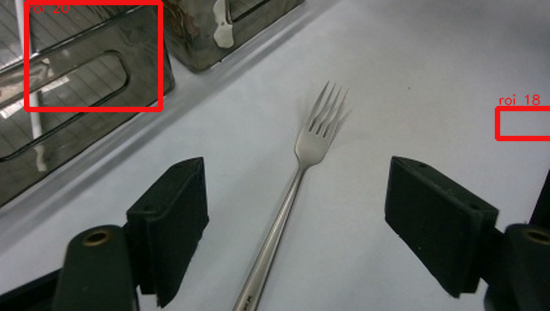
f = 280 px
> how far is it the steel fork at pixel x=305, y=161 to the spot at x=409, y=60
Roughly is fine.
About 155 millimetres apart.
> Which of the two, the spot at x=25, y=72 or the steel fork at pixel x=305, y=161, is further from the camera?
The steel fork at pixel x=305, y=161 lies farther out.
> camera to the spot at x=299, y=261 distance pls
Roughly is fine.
Approximately 176 millimetres.
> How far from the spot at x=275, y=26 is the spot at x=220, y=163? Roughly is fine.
I get 149 millimetres.
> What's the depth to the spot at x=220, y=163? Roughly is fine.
Approximately 199 millimetres.
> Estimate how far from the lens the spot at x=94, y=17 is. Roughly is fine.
Its depth is about 242 millimetres.
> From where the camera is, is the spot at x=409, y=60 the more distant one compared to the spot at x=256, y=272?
Yes
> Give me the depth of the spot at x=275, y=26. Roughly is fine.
The camera is 264 millimetres from the spot at x=275, y=26.
